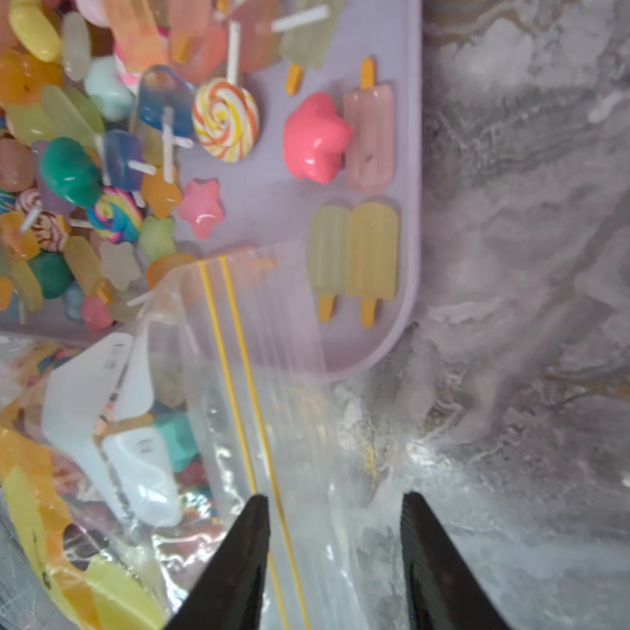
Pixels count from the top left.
| Image vertical correction to aim the jaws at the lilac tray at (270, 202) | up |
| end effector approach distance the ziploc bag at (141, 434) (mm) | 13 |
| the lilac tray side-to-side offset relative to the gripper (mm; positive means left) | 22 |
| the lilac tray forward distance from tips along the gripper's pointing direction (mm) | 71 |
| lateral correction for the ziploc bag | left |
